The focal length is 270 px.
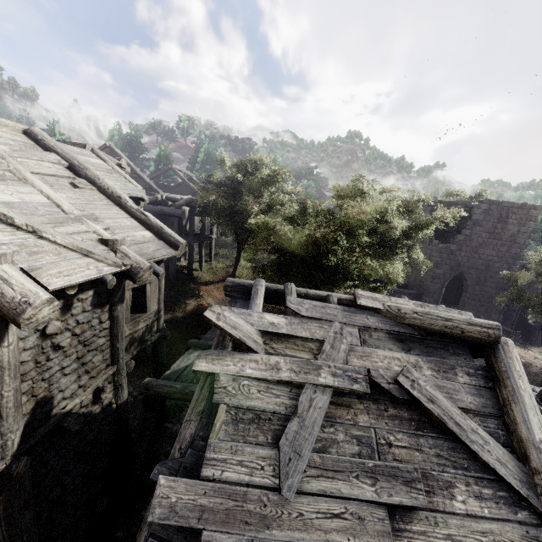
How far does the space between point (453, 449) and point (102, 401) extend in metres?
7.31

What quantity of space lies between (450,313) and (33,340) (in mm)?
7473

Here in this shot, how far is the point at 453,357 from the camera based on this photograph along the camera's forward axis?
4598mm

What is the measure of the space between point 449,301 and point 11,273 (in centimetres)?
3245

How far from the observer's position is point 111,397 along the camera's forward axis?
6895 mm

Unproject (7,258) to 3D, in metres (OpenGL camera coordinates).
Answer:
(-4.02, 0.19, -4.13)

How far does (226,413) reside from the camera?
3500 mm

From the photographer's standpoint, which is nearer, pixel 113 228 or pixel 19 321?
pixel 19 321

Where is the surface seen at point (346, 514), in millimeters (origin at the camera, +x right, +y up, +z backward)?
(818, -2627, -2924)

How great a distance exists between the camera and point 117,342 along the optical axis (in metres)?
6.84

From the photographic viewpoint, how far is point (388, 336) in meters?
4.71

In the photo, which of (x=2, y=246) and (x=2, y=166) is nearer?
(x=2, y=246)

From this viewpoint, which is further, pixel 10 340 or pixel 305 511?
pixel 10 340

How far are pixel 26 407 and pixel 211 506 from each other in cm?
419

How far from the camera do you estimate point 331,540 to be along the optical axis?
278cm

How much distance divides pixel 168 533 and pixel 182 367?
490cm

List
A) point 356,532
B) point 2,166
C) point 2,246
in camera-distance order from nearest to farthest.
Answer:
point 356,532 → point 2,246 → point 2,166

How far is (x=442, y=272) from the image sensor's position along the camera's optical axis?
71.7ft

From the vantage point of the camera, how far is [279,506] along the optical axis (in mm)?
2912

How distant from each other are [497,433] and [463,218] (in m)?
27.7

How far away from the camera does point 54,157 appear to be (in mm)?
8141

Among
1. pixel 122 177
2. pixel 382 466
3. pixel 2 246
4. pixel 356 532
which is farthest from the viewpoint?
pixel 122 177

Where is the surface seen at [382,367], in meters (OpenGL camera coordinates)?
(1.75, -1.51, -4.25)
